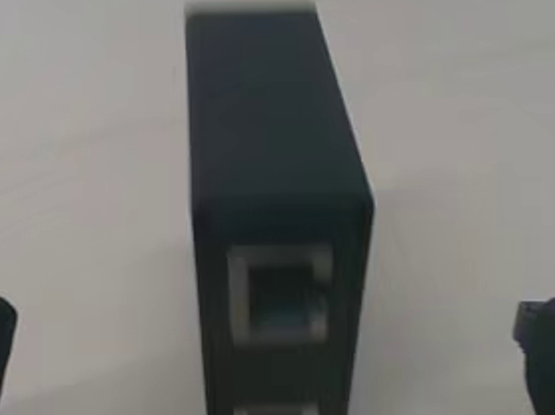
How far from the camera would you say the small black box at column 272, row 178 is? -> 0.088 metres
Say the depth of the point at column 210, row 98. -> 0.102 metres
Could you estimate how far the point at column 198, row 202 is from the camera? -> 0.085 metres
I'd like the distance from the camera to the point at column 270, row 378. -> 0.097 metres
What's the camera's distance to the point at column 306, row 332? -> 0.094 metres
